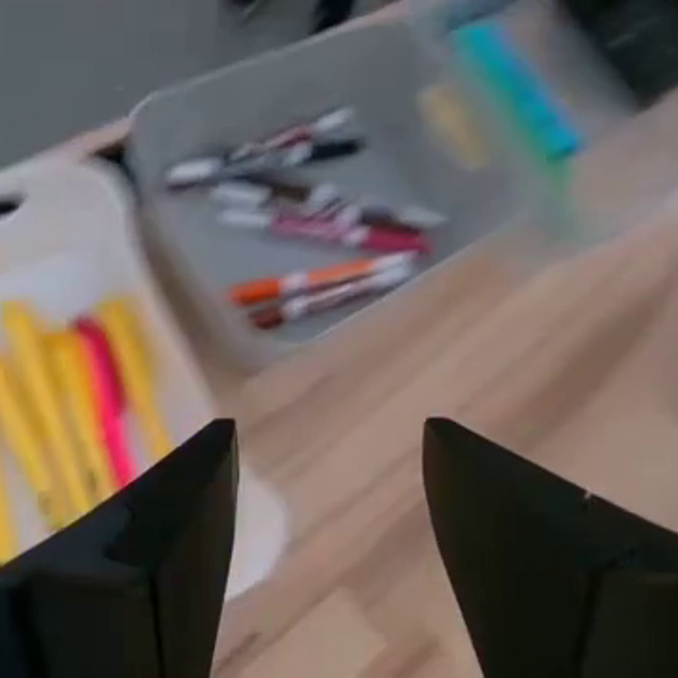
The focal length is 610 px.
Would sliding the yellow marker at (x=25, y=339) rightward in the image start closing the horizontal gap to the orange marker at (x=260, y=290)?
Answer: yes
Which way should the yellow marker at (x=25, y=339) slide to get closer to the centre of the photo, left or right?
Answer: right
